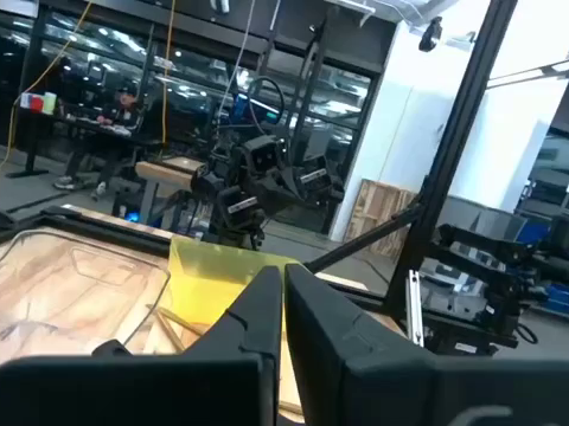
> What is the direct line distance between the surface at 93,316 and the surface at 17,46? Answer in a sentence.
The straight-line distance between the surface at 93,316 and the surface at 17,46 is 15.3 ft.
> What is the direct line distance between the surface at 439,85 and the surface at 2,42? Answer in a sentence.
The straight-line distance between the surface at 439,85 and the surface at 2,42 is 15.4 ft.
> What is the direct line distance between the surface at 357,78 and the surface at 51,71? Answer in a sentence.
The straight-line distance between the surface at 357,78 and the surface at 51,71 is 11.0 ft.
> distance camera the surface at 17,46
Answer in a sentence.
Measured from the camera, the surface at 17,46 is 12.6 ft away.
